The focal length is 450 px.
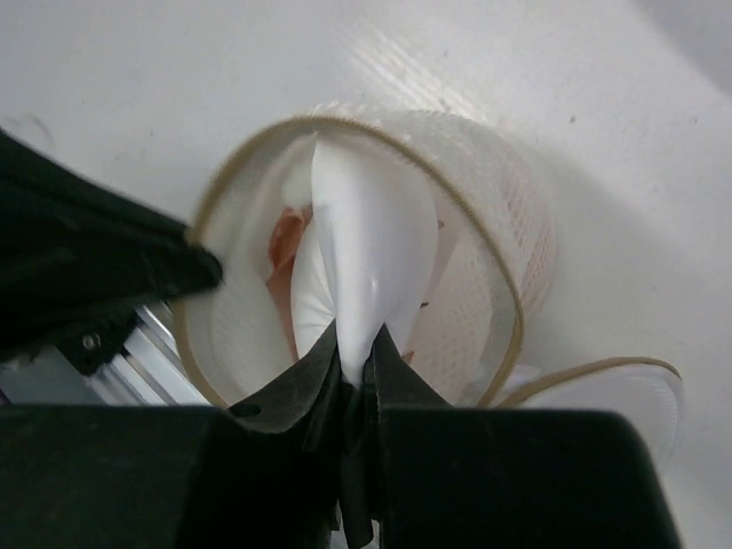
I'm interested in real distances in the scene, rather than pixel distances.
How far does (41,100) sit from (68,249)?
1.101 ft

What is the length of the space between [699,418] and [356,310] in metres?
0.259

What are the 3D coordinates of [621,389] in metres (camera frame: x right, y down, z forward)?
(0.151, 0.072, 0.273)

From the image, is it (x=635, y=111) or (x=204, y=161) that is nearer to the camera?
(x=635, y=111)

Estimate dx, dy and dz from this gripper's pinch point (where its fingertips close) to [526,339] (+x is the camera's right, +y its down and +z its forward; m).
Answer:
(0.101, 0.024, 0.134)

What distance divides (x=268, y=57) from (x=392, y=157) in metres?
0.227

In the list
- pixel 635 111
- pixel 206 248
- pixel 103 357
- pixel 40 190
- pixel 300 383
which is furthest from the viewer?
pixel 103 357

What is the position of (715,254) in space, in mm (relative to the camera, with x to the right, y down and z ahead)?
(195, -10, 255)

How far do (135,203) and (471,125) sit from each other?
0.695 ft

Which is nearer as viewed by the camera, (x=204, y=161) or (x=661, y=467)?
(x=661, y=467)

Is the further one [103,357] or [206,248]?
[103,357]

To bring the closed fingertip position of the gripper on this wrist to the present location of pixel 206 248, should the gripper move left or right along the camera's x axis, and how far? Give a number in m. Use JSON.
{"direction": "left", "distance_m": 0.045}

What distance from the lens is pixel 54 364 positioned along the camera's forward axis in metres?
0.376

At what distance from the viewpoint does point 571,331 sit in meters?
0.277

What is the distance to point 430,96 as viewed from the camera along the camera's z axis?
11.23 inches

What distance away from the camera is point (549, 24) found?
265mm

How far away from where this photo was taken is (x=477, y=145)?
0.276 meters

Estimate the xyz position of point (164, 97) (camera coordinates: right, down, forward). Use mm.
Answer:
(-157, -129, 332)

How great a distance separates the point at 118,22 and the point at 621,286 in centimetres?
40.0

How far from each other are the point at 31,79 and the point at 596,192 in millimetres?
434

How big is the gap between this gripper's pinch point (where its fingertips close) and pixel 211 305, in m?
0.050

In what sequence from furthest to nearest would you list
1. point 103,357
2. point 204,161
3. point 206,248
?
point 103,357
point 204,161
point 206,248

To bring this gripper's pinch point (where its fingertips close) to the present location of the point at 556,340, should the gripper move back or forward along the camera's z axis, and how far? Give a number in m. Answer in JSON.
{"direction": "forward", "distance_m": 0.130}

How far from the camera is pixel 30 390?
15.13 inches

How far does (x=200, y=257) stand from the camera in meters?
0.130

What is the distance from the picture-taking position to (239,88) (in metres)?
0.316

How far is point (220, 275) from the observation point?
0.136m
